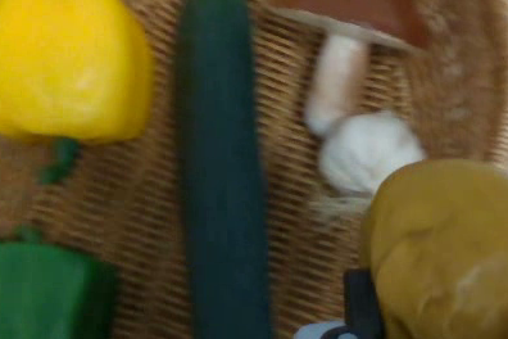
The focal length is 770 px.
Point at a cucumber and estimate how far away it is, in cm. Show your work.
Location: (214, 91)
Edges: (180, 175), (262, 169)
Apparent size = sqrt((262 - 180)^2 + (175 - 169)^2) = 82 px
Physical size: about 3.7 cm
Distance from the camera = focal length * physical size / apparent size = 770 * 3.7 / 82 = 34.7 cm
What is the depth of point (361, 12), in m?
0.35
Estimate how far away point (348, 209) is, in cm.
37.2
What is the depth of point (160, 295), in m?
0.39
